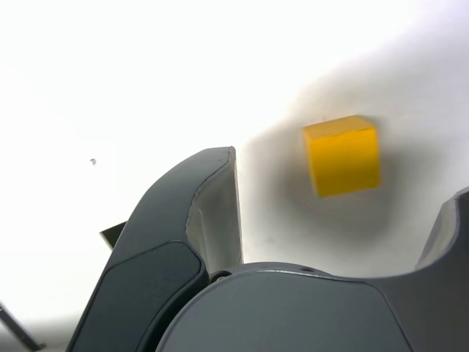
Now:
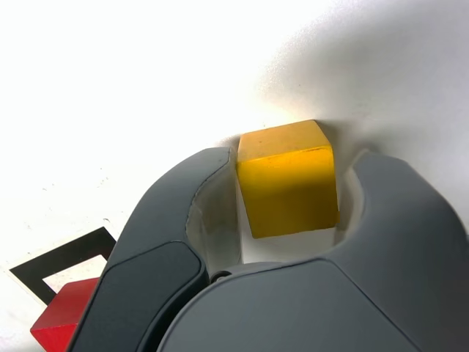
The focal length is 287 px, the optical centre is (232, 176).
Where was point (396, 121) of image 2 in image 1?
[422, 119]
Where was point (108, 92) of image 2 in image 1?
[211, 90]
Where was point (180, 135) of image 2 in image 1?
[260, 124]
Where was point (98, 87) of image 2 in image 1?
[204, 86]
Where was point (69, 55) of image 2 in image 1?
[188, 62]
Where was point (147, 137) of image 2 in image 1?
[235, 125]
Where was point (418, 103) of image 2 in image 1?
[438, 107]
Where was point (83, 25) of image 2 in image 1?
[202, 42]
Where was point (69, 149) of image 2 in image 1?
[172, 132]
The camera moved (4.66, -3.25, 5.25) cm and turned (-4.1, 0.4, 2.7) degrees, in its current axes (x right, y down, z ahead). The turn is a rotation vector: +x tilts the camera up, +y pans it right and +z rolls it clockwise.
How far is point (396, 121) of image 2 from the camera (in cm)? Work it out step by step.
In image 1: (422, 119)
Lens distortion: small
With the camera's turn undone = (422, 119) rotated by (4.1, -0.4, -2.7) degrees = (419, 89)
Disparity in y = 89 - 121 = -32 px
Pixels from centre = 89 - 176 = -87 px
Depth = (focal length · move down - pixels from centre · move ahead) / disparity = (287 · (-3.25) - (-87) · 5.25) / (-32) = (-932.75 - (-456.75)) / (-32) = -476 / (-32) = 14.9 cm
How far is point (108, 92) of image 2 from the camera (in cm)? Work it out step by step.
In image 1: (211, 90)
Lens distortion: small
With the camera's turn undone = (211, 90) rotated by (4.1, -0.4, -2.7) degrees = (204, 68)
Disparity in x = 204 - 108 = 96 px
Pixels from centre = 204 - 232 = -28 px
Depth = (focal length · move right - pixels from centre · move ahead) / disparity = (287 · 4.66 - (-28) · 5.25) / 96 = (1337.42 - (-147)) / 96 = 1484.42 / 96 = 15.5 cm
